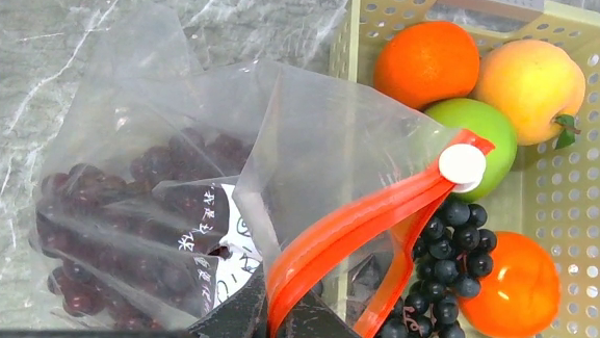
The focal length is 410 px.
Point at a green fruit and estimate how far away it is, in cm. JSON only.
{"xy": [457, 113], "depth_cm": 28.6}
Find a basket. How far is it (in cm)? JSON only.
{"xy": [555, 198], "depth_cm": 33.9}
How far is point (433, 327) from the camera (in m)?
0.304
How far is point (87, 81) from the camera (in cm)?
29.4
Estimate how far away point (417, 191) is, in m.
0.138
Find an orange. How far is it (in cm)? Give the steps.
Location: (426, 67)
Opposite edges: (373, 81), (476, 49)
Span in the image = sqrt((476 - 373)**2 + (81 - 49)**2) = 108 px
Real span ~ 7.7 cm
Depth = focal length * real span / span in the image = 410 * 7.7 / 108 = 29.2 cm
